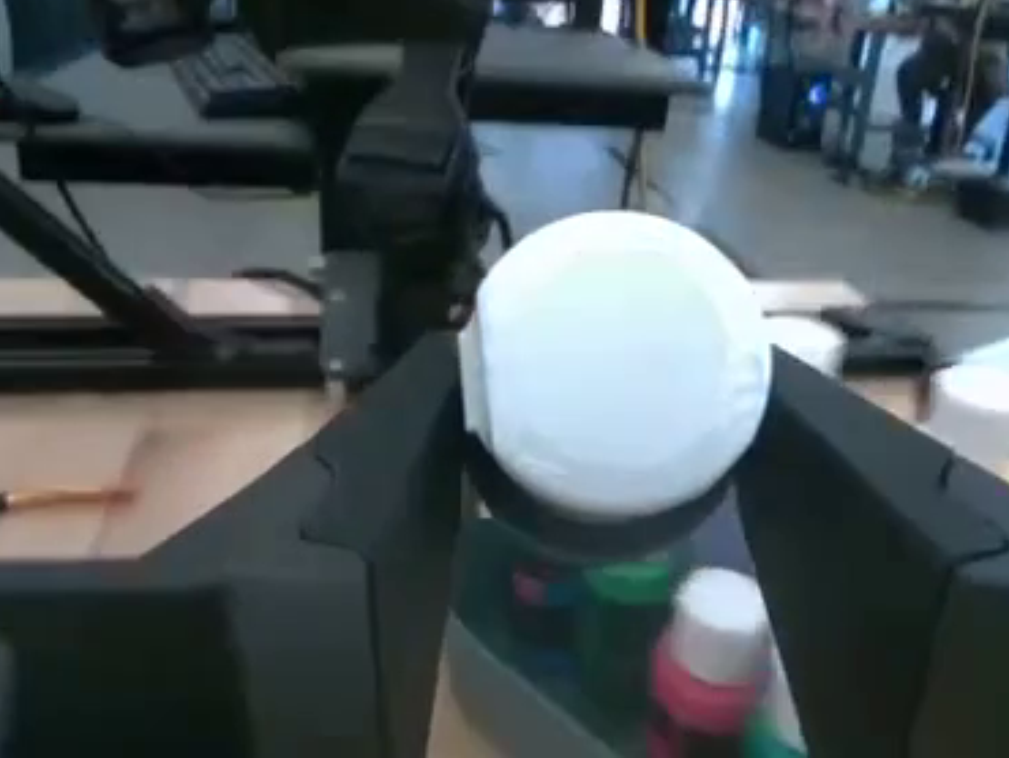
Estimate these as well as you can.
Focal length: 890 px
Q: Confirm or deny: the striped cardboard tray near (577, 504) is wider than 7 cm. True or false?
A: striped cardboard tray not visible
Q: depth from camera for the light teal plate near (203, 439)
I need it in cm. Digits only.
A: not in frame
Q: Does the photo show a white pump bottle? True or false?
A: false
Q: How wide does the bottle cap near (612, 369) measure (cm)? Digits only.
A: 3.0
